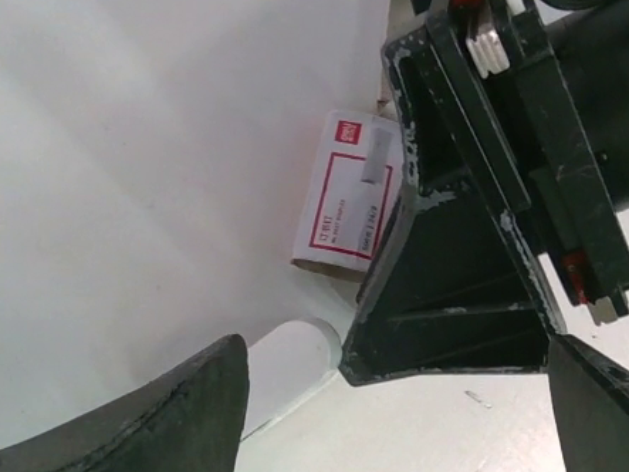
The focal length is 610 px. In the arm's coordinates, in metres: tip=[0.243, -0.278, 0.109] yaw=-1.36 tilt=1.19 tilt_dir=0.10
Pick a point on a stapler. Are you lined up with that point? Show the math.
Stapler: at (290, 360)
Where the gripper would land if lowered vertically: (355, 380)
Gap right in the image ≈ -0.022 m
Gap up in the image ≈ 0.006 m
Image right, in the arm's axes = (cos(yaw), sin(yaw)) = (cos(-1.36), sin(-1.36)) = (0.209, -0.978)
Image up, in the arm's axes = (-sin(yaw), cos(yaw)) = (0.978, 0.209)
Move = gap right × image right + gap up × image up = -0.022 × (0.209, -0.978) + 0.006 × (0.978, 0.209) = (0.001, 0.023) m
New position = tip + move = (0.243, -0.278) + (0.001, 0.023) = (0.244, -0.255) m
Length of the move = √(0.001² + 0.023²) = 0.023 m
Lined up (within 0.02 m)? 0.023 ≥ 0.02, so no
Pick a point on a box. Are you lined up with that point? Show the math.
Box: at (347, 189)
Where the gripper would land if lowered vertically: (355, 380)
Gap right in the image ≈ 0.000 m
Gap up in the image ≈ 0.080 m
Image right, in the arm's axes = (cos(yaw), sin(yaw)) = (cos(-1.36), sin(-1.36)) = (0.209, -0.978)
Image up, in the arm's axes = (-sin(yaw), cos(yaw)) = (0.978, 0.209)
Move = gap right × image right + gap up × image up = 0.000 × (0.209, -0.978) + 0.080 × (0.978, 0.209) = (0.078, 0.017) m
New position = tip + move = (0.243, -0.278) + (0.078, 0.017) = (0.321, -0.261) m
Length of the move = √(0.078² + 0.017²) = 0.080 m
Lined up (within 0.02 m)? 0.080 ≥ 0.02, so no
